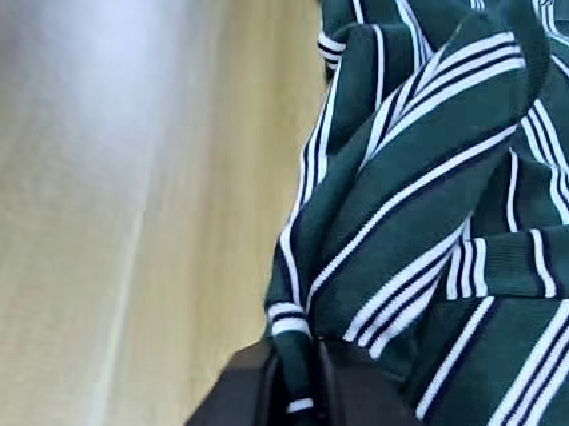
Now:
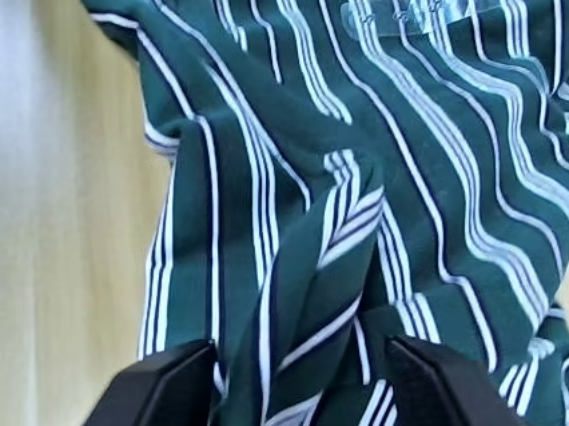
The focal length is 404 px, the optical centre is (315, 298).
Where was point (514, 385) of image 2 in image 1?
out of view
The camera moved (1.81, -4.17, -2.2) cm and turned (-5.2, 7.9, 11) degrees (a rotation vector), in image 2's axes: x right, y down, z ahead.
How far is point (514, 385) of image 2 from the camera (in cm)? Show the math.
In image 1: out of view, so can't triangulate
Estimated depth ≈ 12.8 cm
